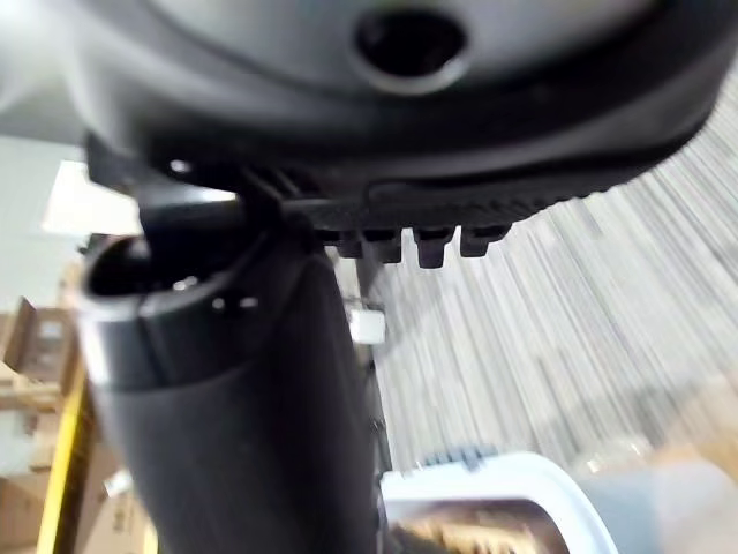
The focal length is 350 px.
Query: Between the spot at (341,383) and the spot at (575,508), which is further from where the shot was taken?
Result: the spot at (575,508)
Query: Is the separation between the spot at (331,315) and the camera under 200 millimeters?
Result: yes
Query: For this image, is the spot at (532,278) less than 2000 millimeters away from the camera?
Result: yes
Query: distance from the spot at (575,508) to the spot at (532,278) in millimetres?
Result: 704 millimeters
Query: Which of the spot at (635,206) and the spot at (149,96) is at the greater distance from the camera?
Result: the spot at (635,206)
Query: Can you tell how far the spot at (343,349) is from the camera in millimetres?
Result: 69 millimeters
